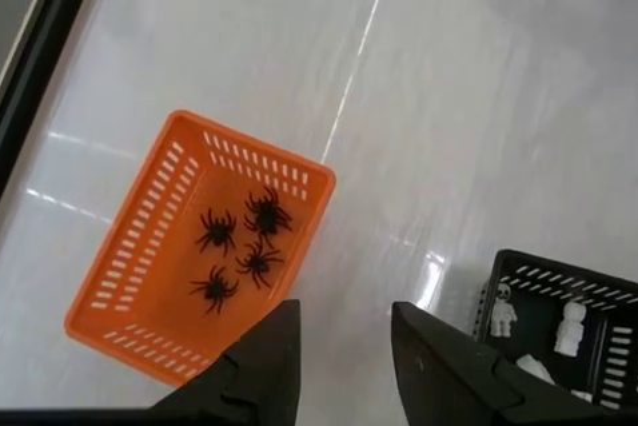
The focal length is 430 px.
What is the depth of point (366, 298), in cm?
30.3
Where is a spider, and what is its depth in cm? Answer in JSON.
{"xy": [216, 289], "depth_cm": 30.3}
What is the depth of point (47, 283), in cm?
31.4
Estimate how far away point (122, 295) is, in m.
0.287
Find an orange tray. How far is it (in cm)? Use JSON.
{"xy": [139, 318], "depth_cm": 30.0}
